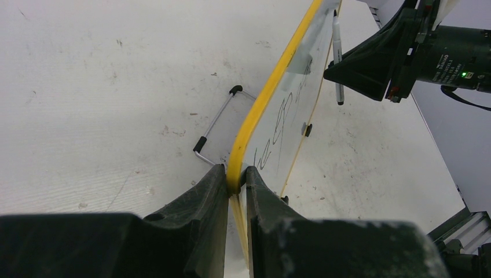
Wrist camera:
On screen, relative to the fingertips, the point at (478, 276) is lower.
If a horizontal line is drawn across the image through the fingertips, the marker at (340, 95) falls above it.
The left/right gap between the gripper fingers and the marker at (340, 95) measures 13.9 cm right.
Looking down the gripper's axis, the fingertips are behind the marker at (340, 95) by 19.6 cm.
